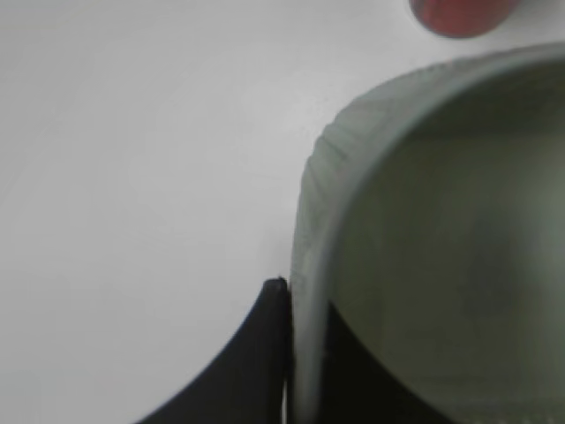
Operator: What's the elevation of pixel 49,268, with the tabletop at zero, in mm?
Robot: It's 0 mm up.
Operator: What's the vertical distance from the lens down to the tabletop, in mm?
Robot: It's 238 mm up.
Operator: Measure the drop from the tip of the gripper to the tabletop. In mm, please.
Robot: I'd estimate 121 mm.
